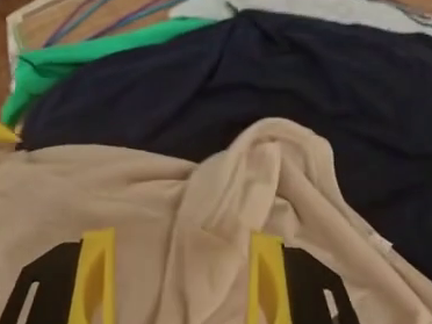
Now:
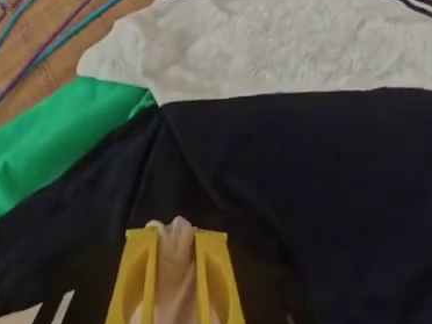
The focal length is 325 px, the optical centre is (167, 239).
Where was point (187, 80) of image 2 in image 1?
[254, 6]
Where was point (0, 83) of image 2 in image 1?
[90, 32]
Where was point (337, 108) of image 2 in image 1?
[335, 26]
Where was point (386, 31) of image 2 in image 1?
[357, 6]
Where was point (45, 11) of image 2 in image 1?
[128, 0]
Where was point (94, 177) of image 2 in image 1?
[200, 36]
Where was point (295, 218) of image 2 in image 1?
[323, 54]
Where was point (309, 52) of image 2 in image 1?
[317, 7]
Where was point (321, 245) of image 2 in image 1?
[339, 68]
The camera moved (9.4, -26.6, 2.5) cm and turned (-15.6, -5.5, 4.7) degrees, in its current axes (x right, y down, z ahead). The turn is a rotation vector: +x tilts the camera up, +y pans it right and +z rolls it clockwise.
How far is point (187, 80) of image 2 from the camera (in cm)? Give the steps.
In image 1: (254, 6)
Lens distortion: too large to triangulate
Depth ≈ 20.9 cm
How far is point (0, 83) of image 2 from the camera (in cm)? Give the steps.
In image 1: (90, 32)
Lens distortion: too large to triangulate
Depth ≈ 36.7 cm
